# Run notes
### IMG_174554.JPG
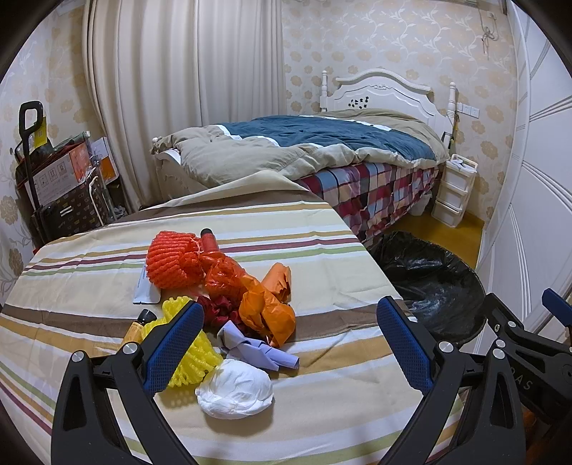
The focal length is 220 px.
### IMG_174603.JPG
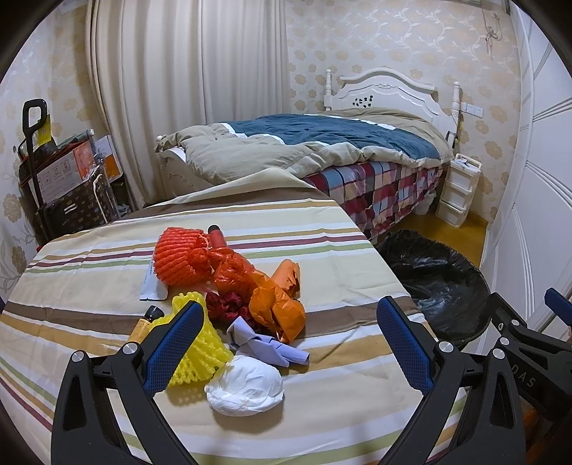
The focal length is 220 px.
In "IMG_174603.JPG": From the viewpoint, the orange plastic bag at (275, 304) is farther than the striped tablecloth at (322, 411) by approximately 0.051 m.
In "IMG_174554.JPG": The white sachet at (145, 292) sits 0.227 m from the camera.
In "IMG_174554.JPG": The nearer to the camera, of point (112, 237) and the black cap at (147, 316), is the black cap at (147, 316).
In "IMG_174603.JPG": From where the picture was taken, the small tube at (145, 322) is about 0.174 m away.
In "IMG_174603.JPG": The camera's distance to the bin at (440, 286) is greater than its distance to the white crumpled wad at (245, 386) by 0.270 m.
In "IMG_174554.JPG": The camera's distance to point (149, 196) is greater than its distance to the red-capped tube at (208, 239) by 1.412 m.
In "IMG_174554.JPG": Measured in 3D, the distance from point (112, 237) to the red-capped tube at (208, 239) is 0.239 m.
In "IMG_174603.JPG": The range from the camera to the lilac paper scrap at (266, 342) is 0.166 m.
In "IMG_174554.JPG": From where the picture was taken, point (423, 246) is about 0.429 m away.
